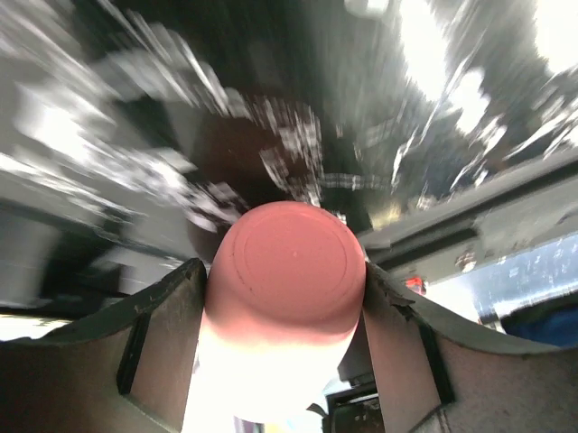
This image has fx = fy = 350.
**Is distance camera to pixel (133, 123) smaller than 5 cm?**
no

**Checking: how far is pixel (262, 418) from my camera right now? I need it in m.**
Close to 0.149 m.

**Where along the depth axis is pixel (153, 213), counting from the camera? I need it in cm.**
Its depth is about 14.1 cm.

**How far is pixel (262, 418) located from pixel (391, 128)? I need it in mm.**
Roughly 130 mm.

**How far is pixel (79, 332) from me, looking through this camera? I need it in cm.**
Approximately 6.8 cm.

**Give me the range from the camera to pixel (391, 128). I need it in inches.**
About 5.0 in.

